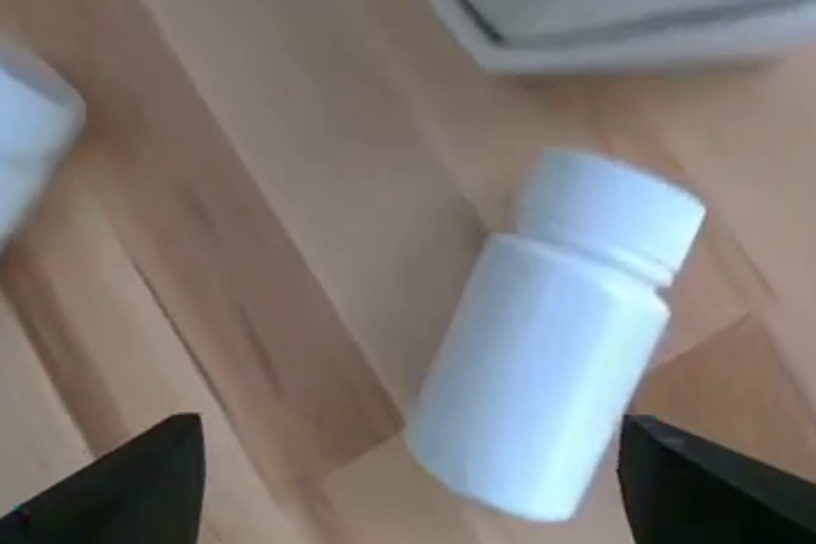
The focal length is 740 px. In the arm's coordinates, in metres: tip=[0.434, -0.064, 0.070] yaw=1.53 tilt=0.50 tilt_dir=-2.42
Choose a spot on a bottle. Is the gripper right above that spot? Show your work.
Bottle: pixel (554, 334)
Spot straight below the gripper: (476, 408)
Offset right in the picture ≈ 0.014 m
Offset up in the picture ≈ 0.015 m
Picture right, in the arm's axes = (cos(yaw), sin(yaw)) = (cos(1.53), sin(1.53)) = (0.041, 0.999)
Picture up, in the arm's axes = (-sin(yaw), cos(yaw)) = (-0.999, 0.041)
Move = offset right · picture right + offset up · picture up = 0.014 · (0.041, 0.999) + 0.015 · (-0.999, 0.041) = (-0.014, 0.015) m
Goal = tip + move = (0.434, -0.064) + (-0.014, 0.015) = (0.420, -0.049) m
Length of the move = √((-0.014)² + 0.015²) = 0.021 m
Lined up (within 0.02 m)? 0.021 ≥ 0.02, so no
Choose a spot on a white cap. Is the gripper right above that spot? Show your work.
White cap: pixel (599, 205)
Spot straight below the gripper: (476, 408)
Offset right in the picture ≈ 0.022 m
Offset up in the picture ≈ 0.039 m
Picture right, in the arm's axes = (cos(yaw), sin(yaw)) = (cos(1.53), sin(1.53)) = (0.041, 0.999)
Picture up, in the arm's axes = (-sin(yaw), cos(yaw)) = (-0.999, 0.041)
Move = offset right · picture right + offset up · picture up = 0.022 · (0.041, 0.999) + 0.039 · (-0.999, 0.041) = (-0.038, 0.024) m
Goal = tip + move = (0.434, -0.064) + (-0.038, 0.024) = (0.396, -0.040) m
Length of the move = √((-0.038)² + 0.024²) = 0.045 m
Lined up (within 0.02 m)? 0.045 ≥ 0.02, so no
